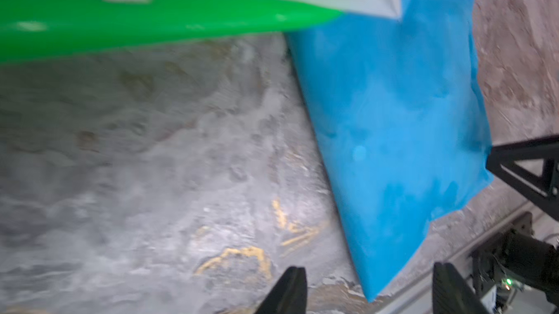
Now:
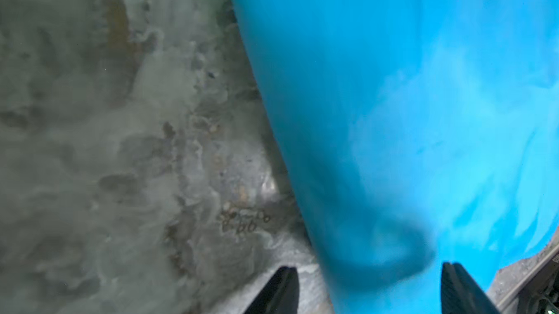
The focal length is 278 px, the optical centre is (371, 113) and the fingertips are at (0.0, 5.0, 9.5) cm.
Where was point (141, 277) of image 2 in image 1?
[260, 178]
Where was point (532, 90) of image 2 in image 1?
[431, 98]
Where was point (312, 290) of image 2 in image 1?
[327, 204]
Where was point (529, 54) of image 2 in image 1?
[426, 81]
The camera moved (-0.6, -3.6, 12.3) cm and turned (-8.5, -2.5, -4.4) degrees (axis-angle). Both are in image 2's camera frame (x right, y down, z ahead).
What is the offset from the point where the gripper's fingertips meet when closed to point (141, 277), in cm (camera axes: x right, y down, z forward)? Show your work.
Match in image 1: (260, 178)
Lens distortion: small
Corrected for the turn = (260, 178) rotated by (8.5, 2.5, 4.4) degrees = (273, 127)
Parallax in y = 127 − 277 = -150 px
Pixels from centre = 127 − 113 = 14 px
Depth = (focal length × move down − pixels from centre × move ahead) / parallax = (278 × (-3.6) − 14 × 12.3) / (-150) = (-1000.8 − 172.2) / (-150) = -1173 / (-150) = 7.8 cm
Right of the camera ≈ -6.5 cm
Down from the camera ≈ 4.3 cm
From the fingertips = (right, down, depth) − fingertips = (-6.5, 4.3, 7.8) − (0.0, 5.0, 9.5) = (-6.5, -0.7, -1.7) cm
Would the fingertips close on that exact spot? no
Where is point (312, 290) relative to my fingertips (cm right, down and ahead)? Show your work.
Match in image 1: (327, 204)
Lens distortion: small
Corrected for the turn = (327, 204) rotated by (8.5, 2.5, 4.4) degrees = (336, 157)
Parallax in y = 157 − 290 = -133 px
Pixels from centre = 157 − 113 = 44 px
Depth = (focal length × move down − pixels from centre × move ahead) / parallax = (278 × (-3.6) − 44 × 12.3) / (-133) = (-1000.8 − 541.2) / (-133) = -1542 / (-133) = 11.6 cm
Right of the camera ≈ -2.4 cm
Down from the camera ≈ 7.0 cm
From the fingertips = (right, down, depth) − fingertips = (-2.4, 7.0, 11.6) − (0.0, 5.0, 9.5) = (-2.4, 2.0, 2.1) cm
Would the fingertips close on that exact spot? no
